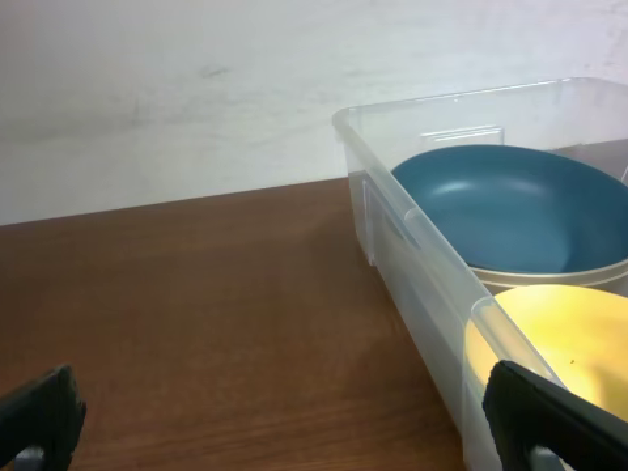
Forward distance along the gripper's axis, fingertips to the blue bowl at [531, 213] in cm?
30.5 cm.
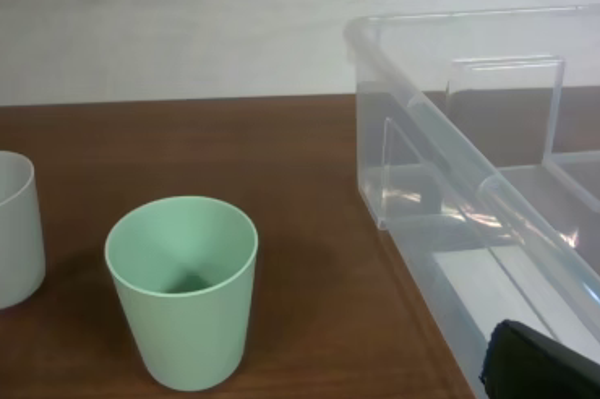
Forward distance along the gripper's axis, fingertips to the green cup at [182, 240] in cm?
18.4 cm.
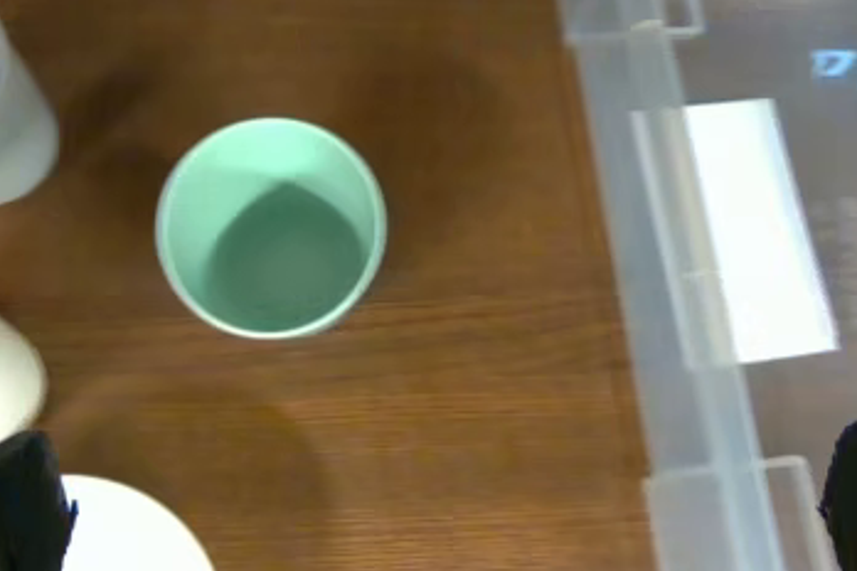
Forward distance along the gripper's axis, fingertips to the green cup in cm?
23.4 cm.
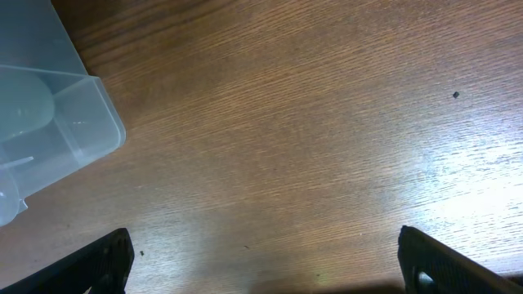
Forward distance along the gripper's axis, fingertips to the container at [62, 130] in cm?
19.9 cm.
